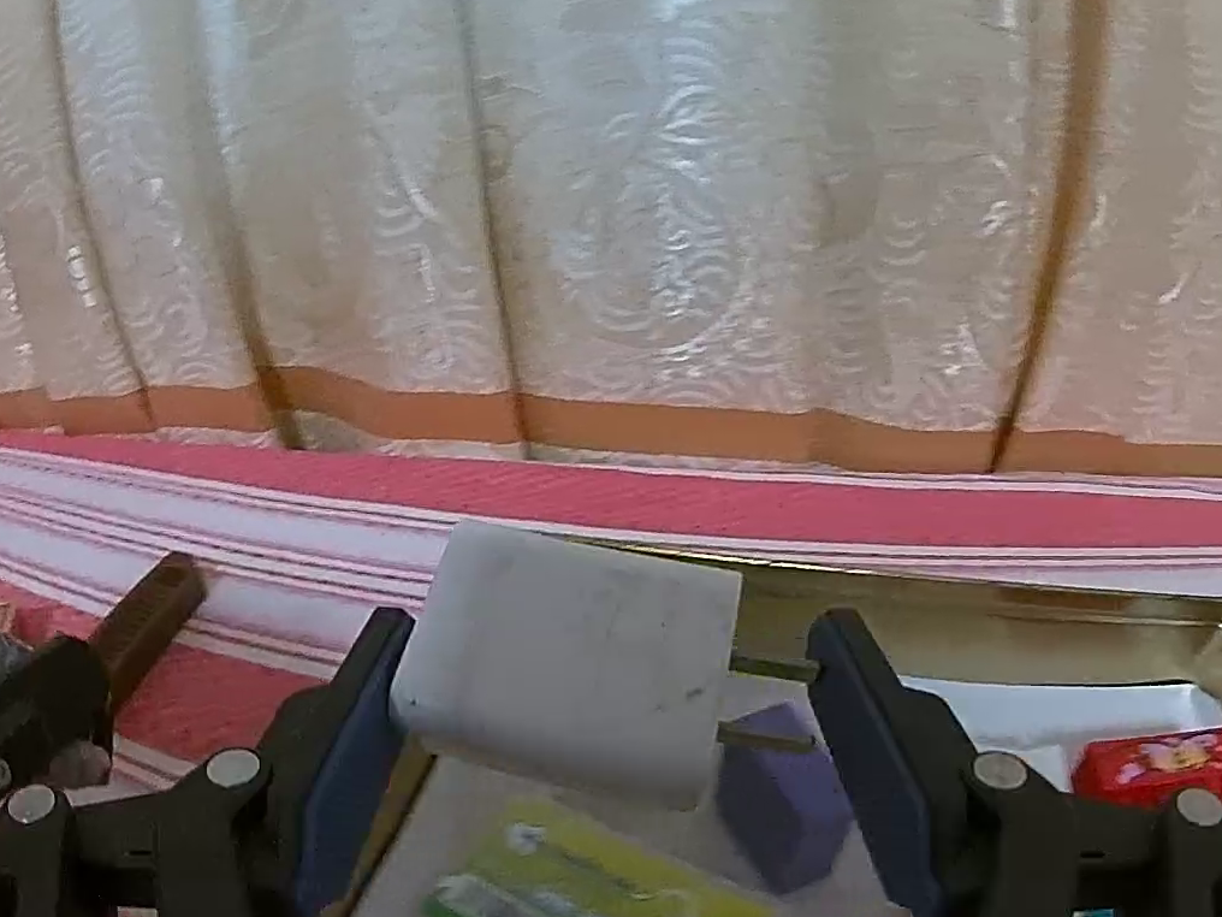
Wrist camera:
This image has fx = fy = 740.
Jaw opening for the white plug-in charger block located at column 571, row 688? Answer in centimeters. about 4.5 cm
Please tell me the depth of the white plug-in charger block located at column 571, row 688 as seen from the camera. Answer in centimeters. about 9.9 cm
